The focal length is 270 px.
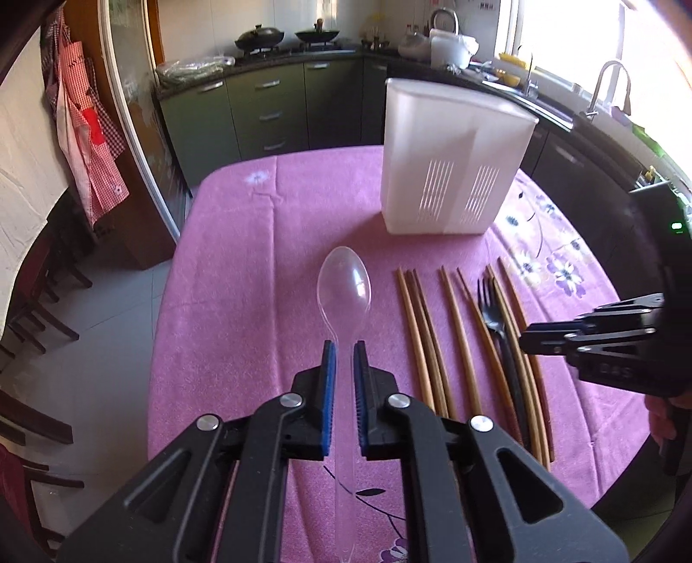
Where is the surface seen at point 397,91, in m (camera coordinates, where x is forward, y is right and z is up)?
(0.164, 0.042, 0.149)

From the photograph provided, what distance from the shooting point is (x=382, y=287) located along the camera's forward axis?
0.810 ft

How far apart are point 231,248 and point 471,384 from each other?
27.4 centimetres

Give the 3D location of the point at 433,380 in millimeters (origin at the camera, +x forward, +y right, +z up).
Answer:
(192, 71, -75)

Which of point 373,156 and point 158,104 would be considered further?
point 158,104

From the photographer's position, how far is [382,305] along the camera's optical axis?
23.5 centimetres

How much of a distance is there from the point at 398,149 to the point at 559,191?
2.702 feet

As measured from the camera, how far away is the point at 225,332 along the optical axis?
218 millimetres

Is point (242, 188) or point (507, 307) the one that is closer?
point (507, 307)

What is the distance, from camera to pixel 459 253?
273 mm

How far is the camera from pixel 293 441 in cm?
6.4

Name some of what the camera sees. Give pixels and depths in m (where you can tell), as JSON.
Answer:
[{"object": "pink tablecloth", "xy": [242, 269], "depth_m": 0.261}, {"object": "clear plastic spoon", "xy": [345, 282]}]

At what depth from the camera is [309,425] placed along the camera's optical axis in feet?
0.230

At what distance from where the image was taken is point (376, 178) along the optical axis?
0.358 metres

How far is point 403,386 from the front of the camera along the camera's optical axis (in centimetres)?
19.2

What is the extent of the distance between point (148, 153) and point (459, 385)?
53.50 inches

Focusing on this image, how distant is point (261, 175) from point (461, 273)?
0.313 meters

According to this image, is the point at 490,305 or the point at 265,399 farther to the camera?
the point at 490,305
